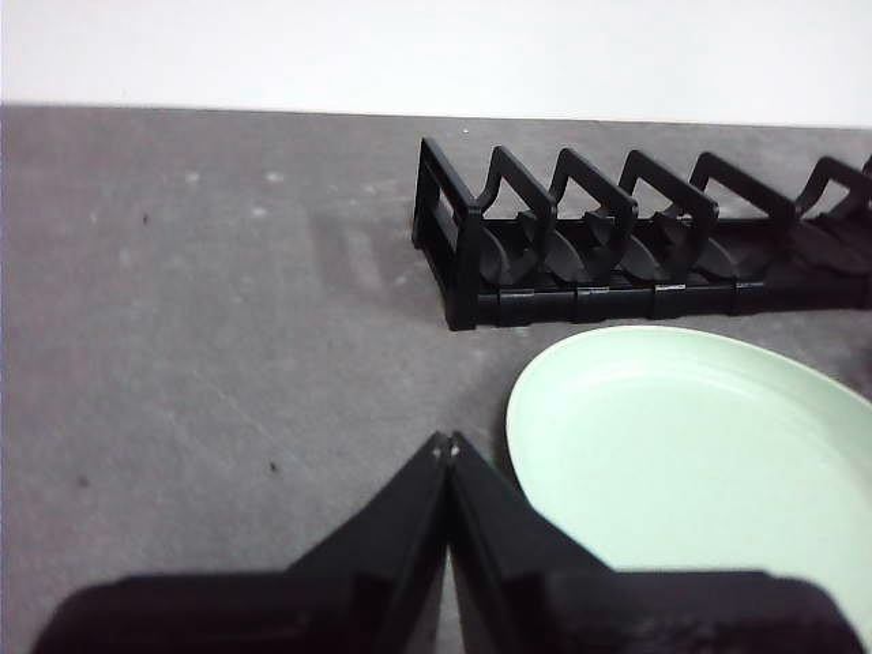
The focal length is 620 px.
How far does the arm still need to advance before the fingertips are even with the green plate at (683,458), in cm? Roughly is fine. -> 14 cm.
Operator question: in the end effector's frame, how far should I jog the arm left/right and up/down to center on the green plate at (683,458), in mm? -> Right: 112 mm / down: 90 mm.
